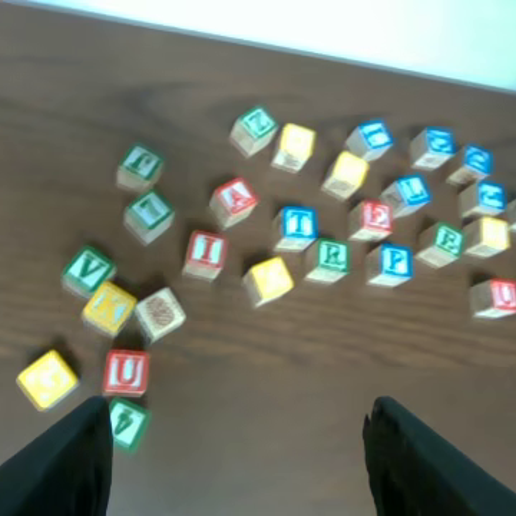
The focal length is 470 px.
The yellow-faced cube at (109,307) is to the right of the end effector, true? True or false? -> false
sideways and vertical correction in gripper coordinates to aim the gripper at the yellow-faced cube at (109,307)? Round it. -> left by 10 cm, down by 12 cm
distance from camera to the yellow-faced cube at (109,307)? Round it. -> 36 cm
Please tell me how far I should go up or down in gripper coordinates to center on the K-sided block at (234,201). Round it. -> down by 6 cm
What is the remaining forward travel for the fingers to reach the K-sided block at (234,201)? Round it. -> 32 cm
